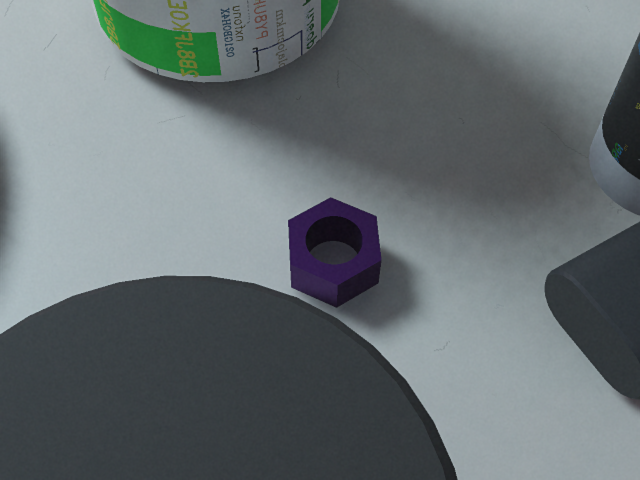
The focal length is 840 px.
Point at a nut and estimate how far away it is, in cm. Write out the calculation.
Pixel: (339, 229)
Edge pixels: (332, 198), (337, 306)
Size in pixels = √((337 − 332)² + (306 − 198)²) = 108 px
Actual size ≈ 3.2 cm
Depth = focal length × actual size ÷ size in pixels = 840 × 3.2 ÷ 108 = 24.9 cm
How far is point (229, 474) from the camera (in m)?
0.11
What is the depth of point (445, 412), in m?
0.23
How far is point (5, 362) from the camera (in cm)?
12.1
